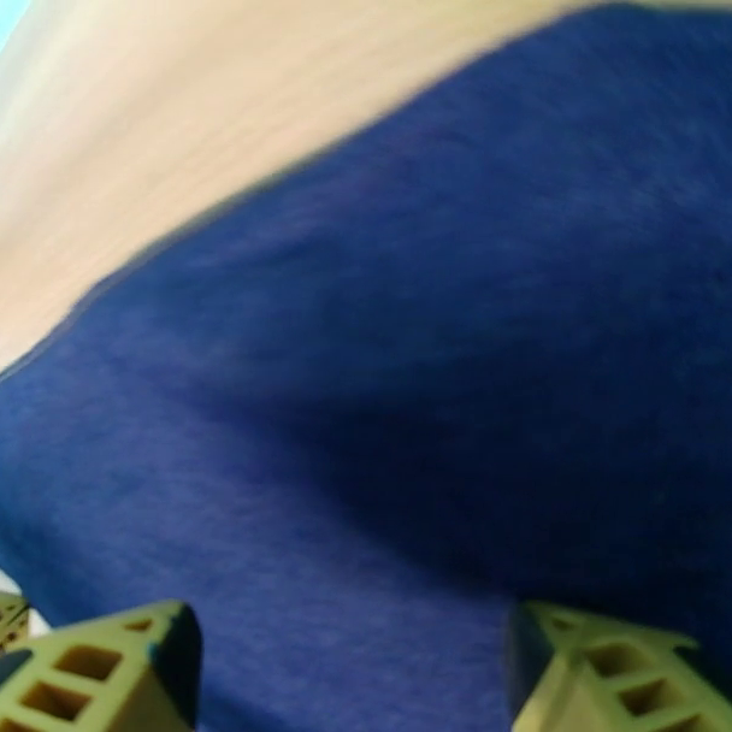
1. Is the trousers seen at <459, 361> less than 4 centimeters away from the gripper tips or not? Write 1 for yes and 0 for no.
0
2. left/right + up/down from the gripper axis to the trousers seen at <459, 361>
right by 1.8 centimeters, up by 4.3 centimeters
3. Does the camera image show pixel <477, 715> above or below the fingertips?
below
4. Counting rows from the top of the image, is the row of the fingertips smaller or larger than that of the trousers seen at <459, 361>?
larger
